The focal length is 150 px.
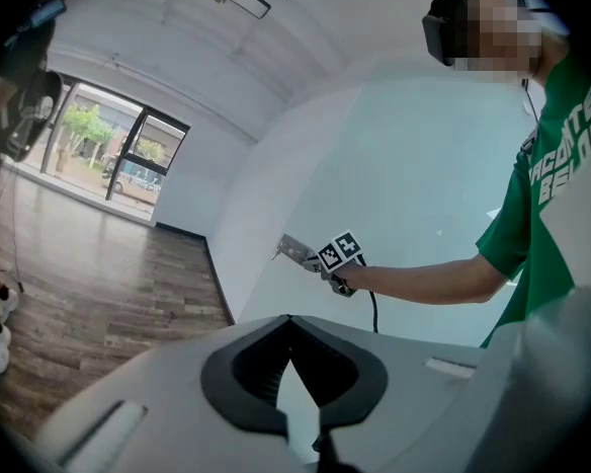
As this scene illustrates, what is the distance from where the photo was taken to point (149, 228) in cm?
192.5

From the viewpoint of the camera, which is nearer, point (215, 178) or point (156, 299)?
point (156, 299)

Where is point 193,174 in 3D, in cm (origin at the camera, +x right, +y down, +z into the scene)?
(-168.7, -104.8, 218.3)

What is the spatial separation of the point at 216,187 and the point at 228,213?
0.724m

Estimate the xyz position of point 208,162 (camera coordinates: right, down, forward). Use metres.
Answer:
(-1.449, -1.262, 2.244)

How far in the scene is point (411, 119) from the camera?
1.820 feet

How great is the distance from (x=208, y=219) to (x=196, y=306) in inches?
69.11

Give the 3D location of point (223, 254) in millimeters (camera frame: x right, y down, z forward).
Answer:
(-883, 219, 1751)

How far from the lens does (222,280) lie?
5.090 ft

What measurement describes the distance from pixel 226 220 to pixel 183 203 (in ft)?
3.199

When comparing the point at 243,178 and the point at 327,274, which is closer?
the point at 327,274

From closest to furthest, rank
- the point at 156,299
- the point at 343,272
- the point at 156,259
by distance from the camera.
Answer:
the point at 343,272, the point at 156,299, the point at 156,259

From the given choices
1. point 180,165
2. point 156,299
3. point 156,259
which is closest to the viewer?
point 156,299

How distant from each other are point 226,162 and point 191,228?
1321 mm

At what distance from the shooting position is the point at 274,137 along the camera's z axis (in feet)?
6.019

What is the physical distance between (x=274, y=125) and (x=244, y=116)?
0.628 m

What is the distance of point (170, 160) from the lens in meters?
2.018

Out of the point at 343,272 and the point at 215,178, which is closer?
the point at 343,272

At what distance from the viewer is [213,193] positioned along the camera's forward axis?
2453 millimetres

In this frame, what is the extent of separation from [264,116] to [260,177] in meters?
1.646

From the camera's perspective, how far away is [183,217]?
90.85 inches

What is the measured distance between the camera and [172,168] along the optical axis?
1.971m

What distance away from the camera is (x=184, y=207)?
7.439 ft
